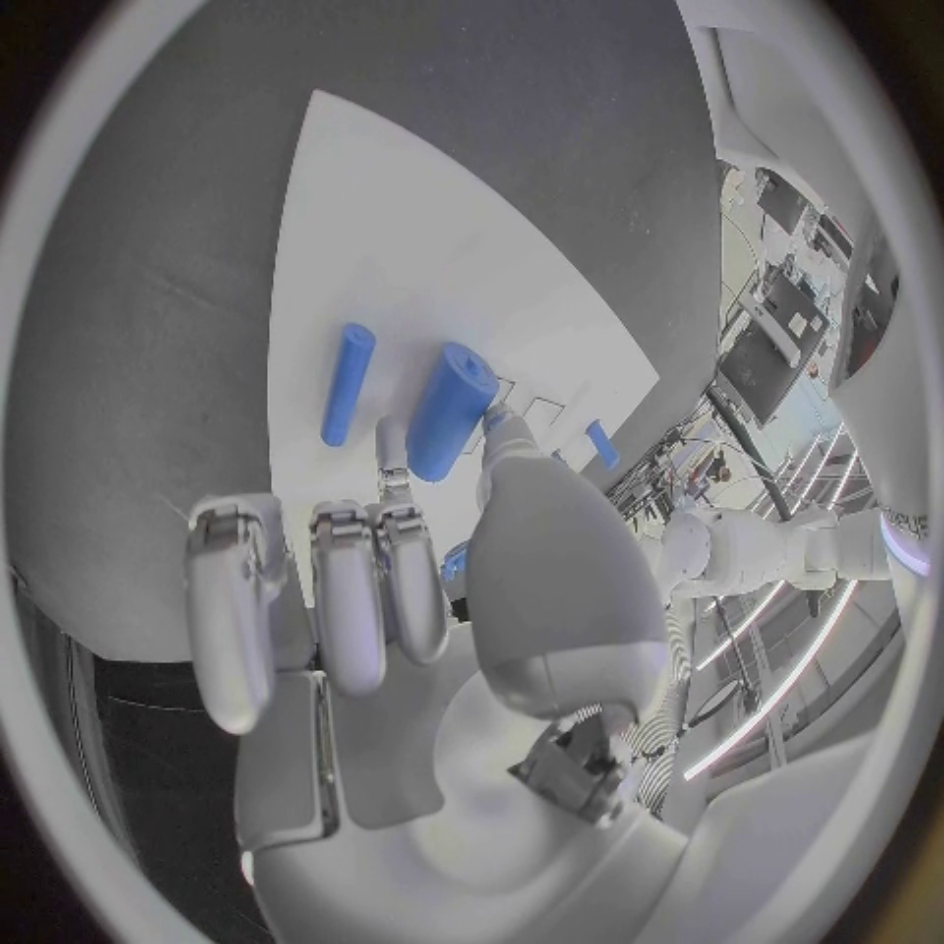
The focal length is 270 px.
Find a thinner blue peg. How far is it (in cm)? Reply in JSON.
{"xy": [347, 380], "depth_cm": 10.5}
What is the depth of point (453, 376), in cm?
11.7
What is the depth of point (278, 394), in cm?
10.7
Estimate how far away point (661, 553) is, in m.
0.308
